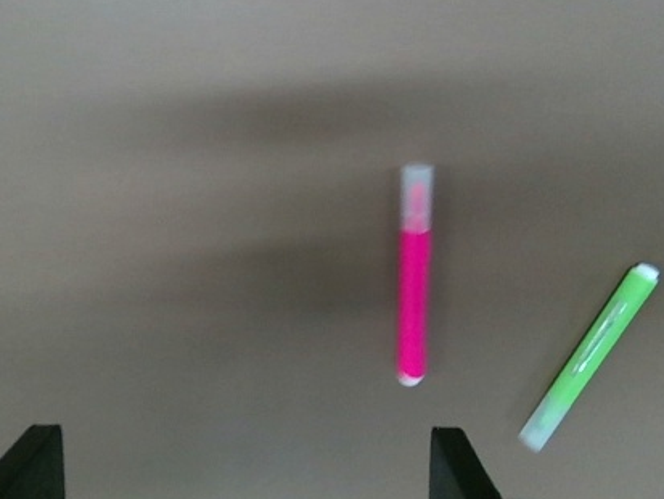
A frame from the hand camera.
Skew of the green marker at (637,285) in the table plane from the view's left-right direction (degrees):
64°
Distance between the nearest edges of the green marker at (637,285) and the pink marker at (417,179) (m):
0.074 metres
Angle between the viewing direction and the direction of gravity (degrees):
23°
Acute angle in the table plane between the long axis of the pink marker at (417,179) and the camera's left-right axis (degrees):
89°
